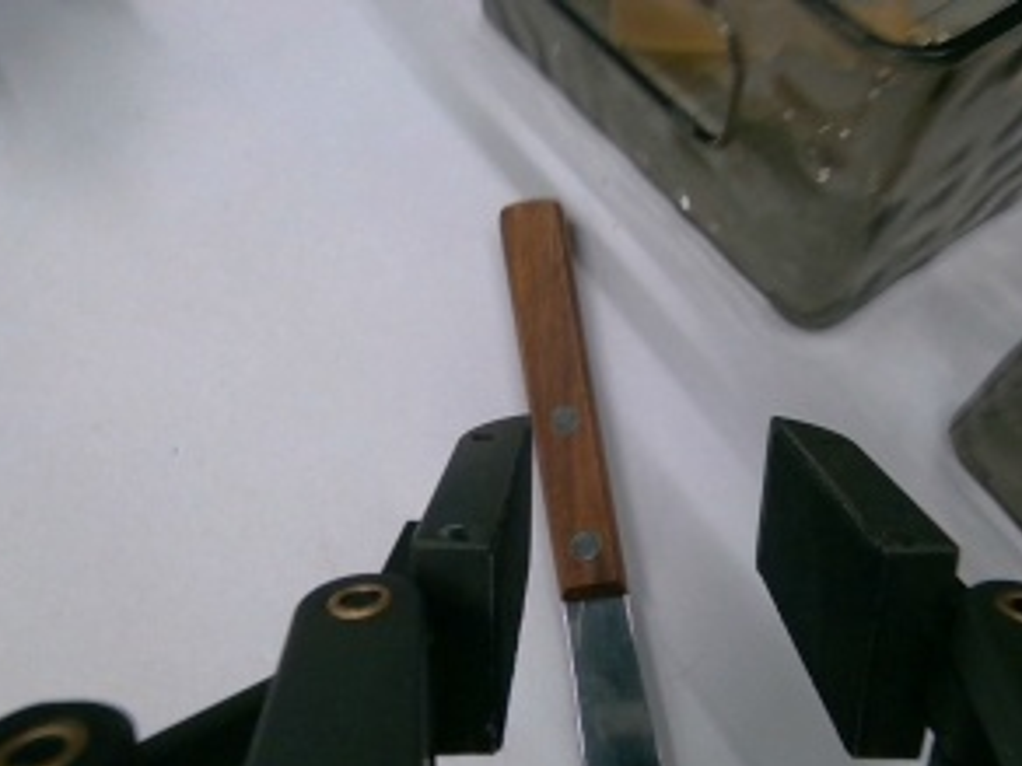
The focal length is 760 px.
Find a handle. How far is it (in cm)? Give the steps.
Pixel: (533, 232)
Edges: (531, 405), (593, 395)
Size in pixels = sqrt((593 - 531)**2 + (405 - 395)**2) = 63 px
True size ~ 1.4 cm
Depth = focal length * true size / size in pixels = 760 * 1.4 / 63 = 16.9 cm
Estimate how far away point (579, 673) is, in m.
0.14
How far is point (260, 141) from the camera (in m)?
0.22
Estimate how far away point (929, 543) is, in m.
0.07
